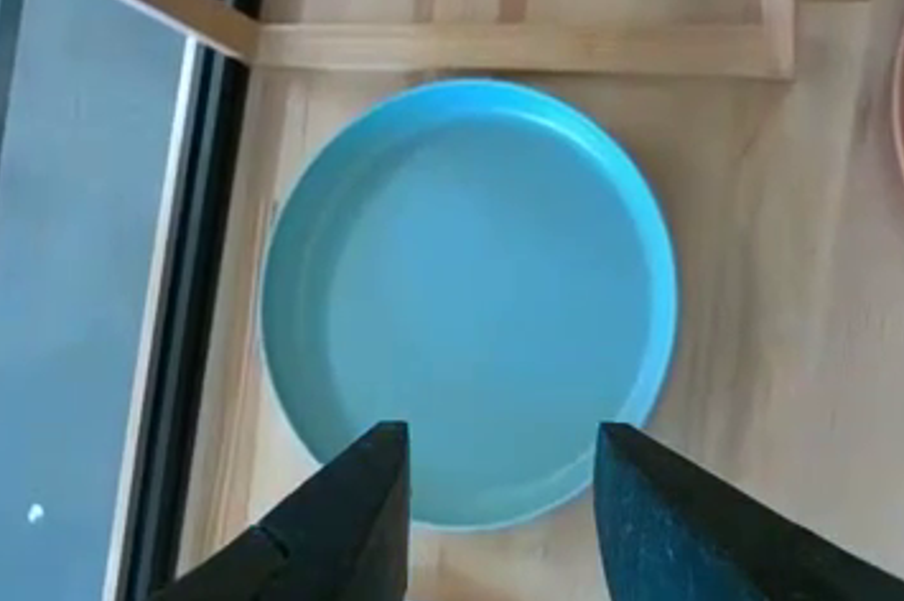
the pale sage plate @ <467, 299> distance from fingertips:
9.9in
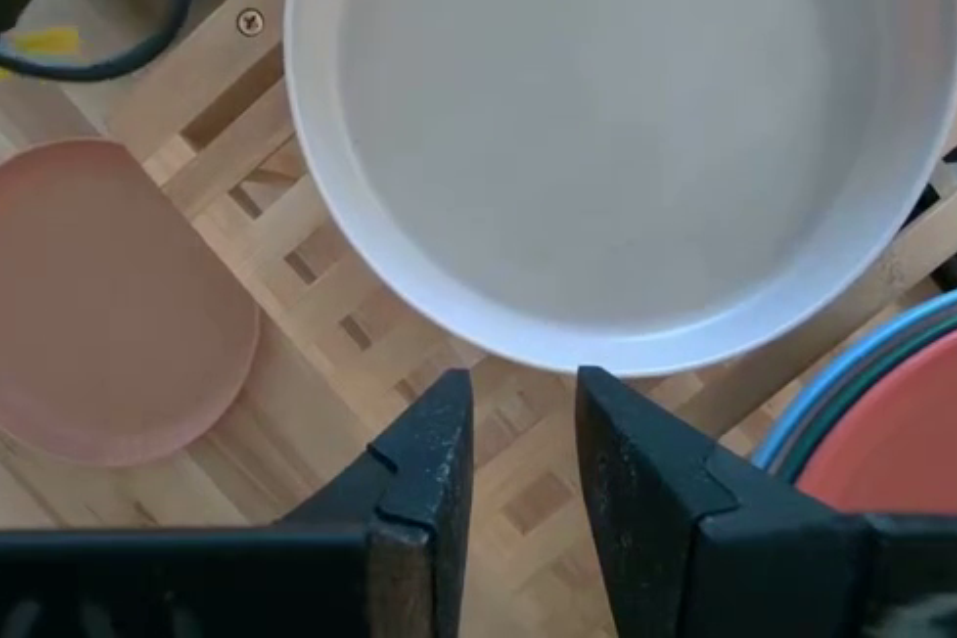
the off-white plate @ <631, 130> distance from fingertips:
4.6in
